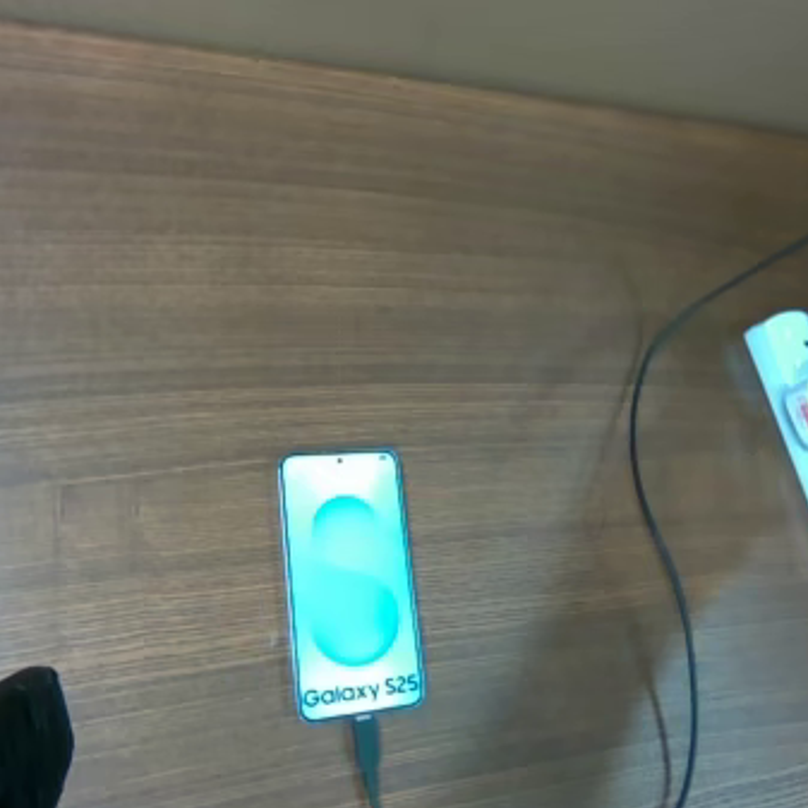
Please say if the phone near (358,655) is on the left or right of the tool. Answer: left
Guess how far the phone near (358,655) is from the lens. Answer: 43cm
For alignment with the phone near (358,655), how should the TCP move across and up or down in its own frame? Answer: left 5cm and down 23cm
